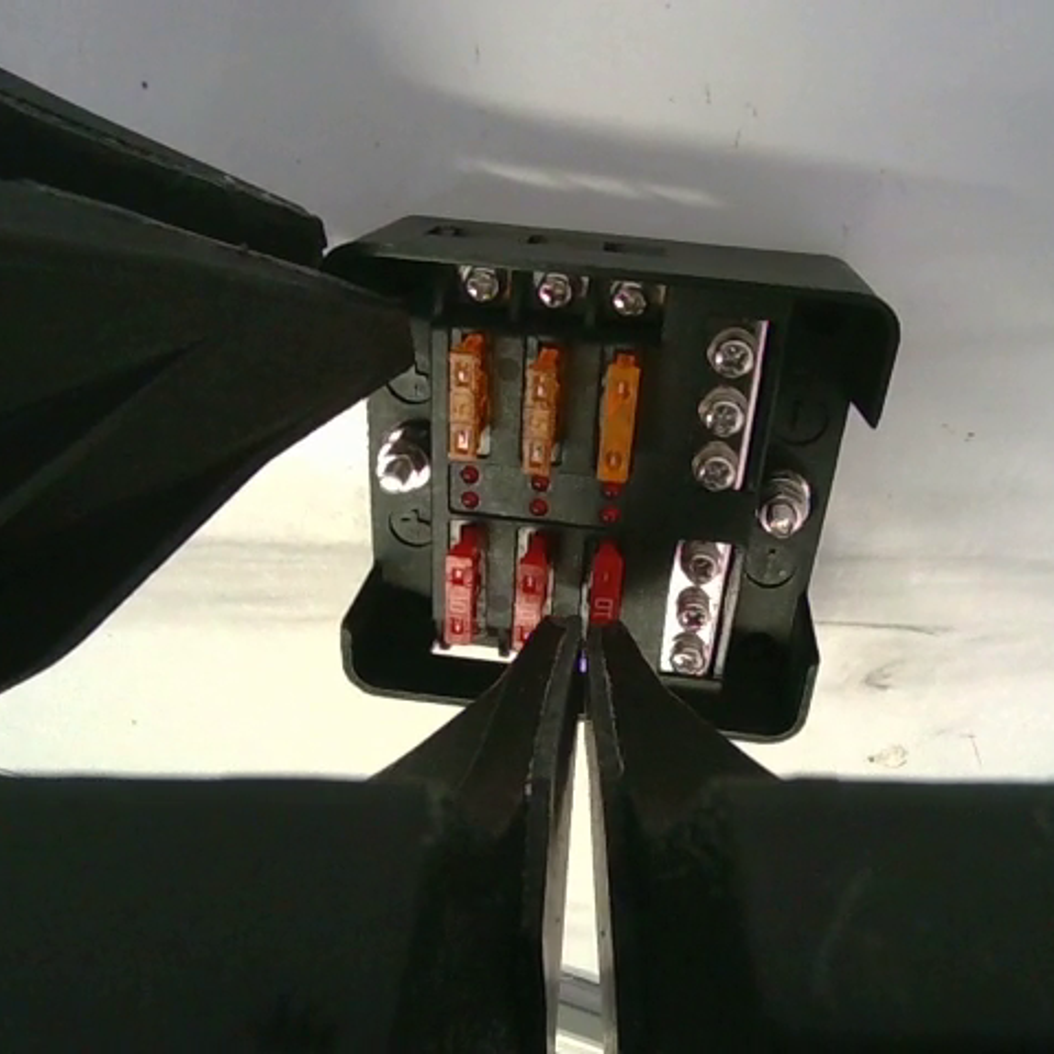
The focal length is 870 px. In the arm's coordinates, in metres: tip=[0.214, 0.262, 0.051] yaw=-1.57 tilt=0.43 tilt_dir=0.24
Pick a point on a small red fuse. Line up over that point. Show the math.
Small red fuse: at (462, 561)
Spot straight below the gripper: (571, 610)
Error right in the picture ≈ -0.018 m
Error up in the picture ≈ 0.013 m
Picture right, in the arm's axes = (cos(yaw), sin(yaw)) = (cos(-1.57), sin(-1.57)) = (0.001, -1.000)
Picture up, in the arm's axes = (-sin(yaw), cos(yaw)) = (1.000, 0.001)
Move = error right · picture right + error up · picture up = -0.018 · (0.001, -1.000) + 0.013 · (1.000, 0.001) = (0.013, 0.018) m
Goal = tip + move = (0.214, 0.262) + (0.013, 0.018) = (0.227, 0.280) m
Distance to move = √(0.013² + 0.018²) = 0.022 m
Lined up already (within 0.02 m)? 0.022 ≥ 0.02, so no
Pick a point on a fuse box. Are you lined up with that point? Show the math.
Fuse box: at (607, 438)
Spot straight below the gripper: (571, 610)
Error right in the picture ≈ 0.007 m
Error up in the picture ≈ 0.035 m
Picture right, in the arm's axes = (cos(yaw), sin(yaw)) = (cos(-1.57), sin(-1.57)) = (0.001, -1.000)
Picture up, in the arm's axes = (-sin(yaw), cos(yaw)) = (1.000, 0.001)
Move = error right · picture right + error up · picture up = 0.007 · (0.001, -1.000) + 0.035 · (1.000, 0.001) = (0.035, -0.007) m
Goal = tip + move = (0.214, 0.262) + (0.035, -0.007) = (0.249, 0.255) m
Distance to move = √(0.035² + (-0.007)²) = 0.036 m
Lined up (within 0.02 m)? 0.036 ≥ 0.02, so no
